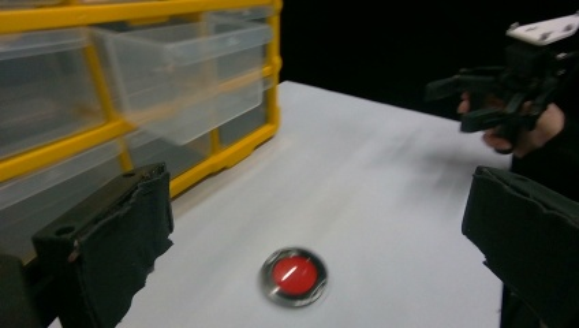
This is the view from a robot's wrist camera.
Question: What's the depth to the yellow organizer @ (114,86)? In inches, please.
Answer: Roughly 9.9 in from the viewpoint.

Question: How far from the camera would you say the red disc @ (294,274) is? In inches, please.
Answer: Depth: 10.8 in.

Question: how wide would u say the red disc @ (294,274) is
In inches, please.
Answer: Roughly 1.6 in.

